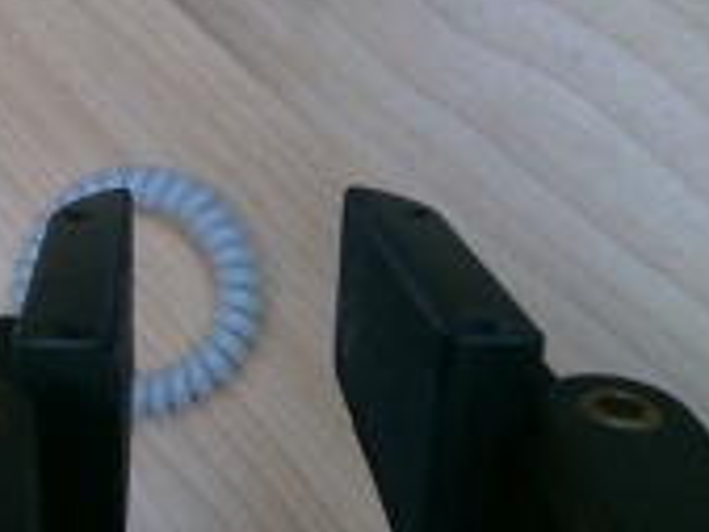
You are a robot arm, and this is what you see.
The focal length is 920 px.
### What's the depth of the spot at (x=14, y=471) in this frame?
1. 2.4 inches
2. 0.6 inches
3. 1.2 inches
1. 2.4 inches

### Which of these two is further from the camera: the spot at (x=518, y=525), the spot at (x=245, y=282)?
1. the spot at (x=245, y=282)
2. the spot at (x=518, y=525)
1. the spot at (x=245, y=282)

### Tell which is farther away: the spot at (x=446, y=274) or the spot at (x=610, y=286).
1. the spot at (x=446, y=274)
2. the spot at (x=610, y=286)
2. the spot at (x=610, y=286)

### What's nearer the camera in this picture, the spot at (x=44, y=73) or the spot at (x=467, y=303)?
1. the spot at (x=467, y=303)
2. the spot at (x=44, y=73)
1. the spot at (x=467, y=303)

